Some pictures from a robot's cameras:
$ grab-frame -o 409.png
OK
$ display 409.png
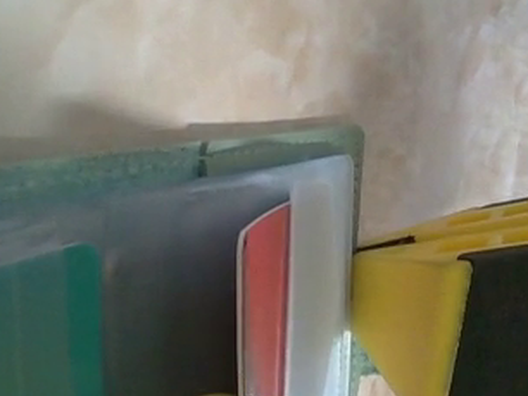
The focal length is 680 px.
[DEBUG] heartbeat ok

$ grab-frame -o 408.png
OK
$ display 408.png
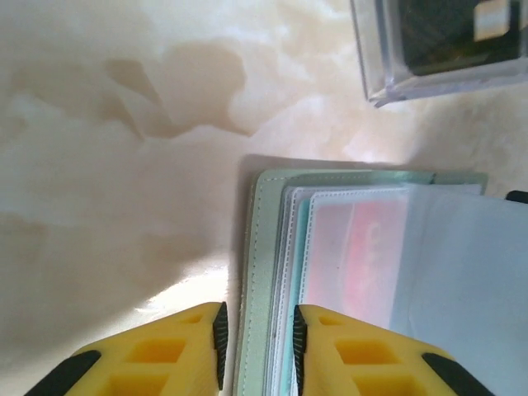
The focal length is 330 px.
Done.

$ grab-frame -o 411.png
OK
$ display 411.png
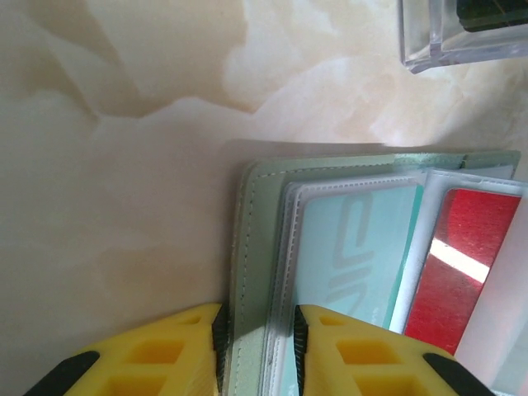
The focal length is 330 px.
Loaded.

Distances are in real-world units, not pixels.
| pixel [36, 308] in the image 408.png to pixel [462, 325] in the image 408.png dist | 154 mm. |
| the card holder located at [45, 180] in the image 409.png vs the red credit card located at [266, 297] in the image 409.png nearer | The card holder. |
